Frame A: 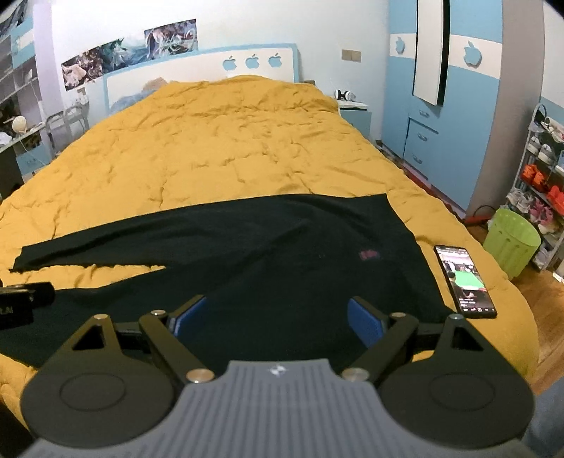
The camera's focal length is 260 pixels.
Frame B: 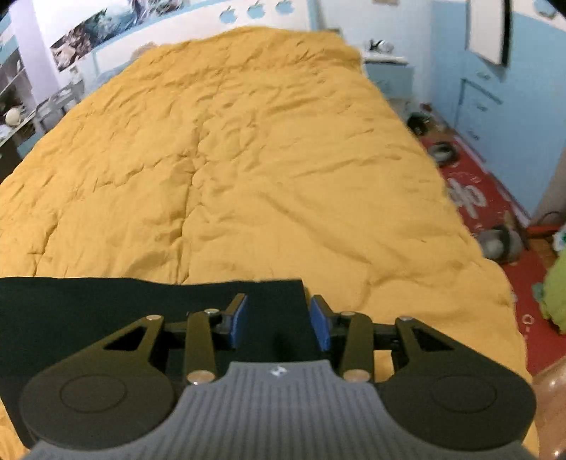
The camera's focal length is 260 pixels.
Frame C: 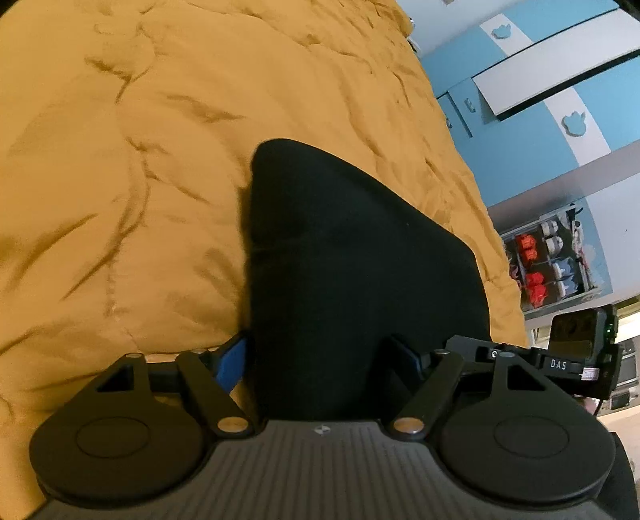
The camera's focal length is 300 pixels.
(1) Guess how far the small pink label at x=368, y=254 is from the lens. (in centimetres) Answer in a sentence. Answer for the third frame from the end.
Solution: From the look of it, the small pink label at x=368, y=254 is 39.9 cm from the camera.
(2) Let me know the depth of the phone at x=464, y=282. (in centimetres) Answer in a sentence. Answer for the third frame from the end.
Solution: The distance between the lens and the phone at x=464, y=282 is 34.0 cm.
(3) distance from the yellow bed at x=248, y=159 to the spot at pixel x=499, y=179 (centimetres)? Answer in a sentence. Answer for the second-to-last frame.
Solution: The segment joining the yellow bed at x=248, y=159 and the spot at pixel x=499, y=179 has a length of 137.1 cm.
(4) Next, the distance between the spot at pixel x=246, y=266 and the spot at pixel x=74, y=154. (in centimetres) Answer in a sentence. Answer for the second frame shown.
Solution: Going straight from the spot at pixel x=246, y=266 to the spot at pixel x=74, y=154 covers 86.7 cm.
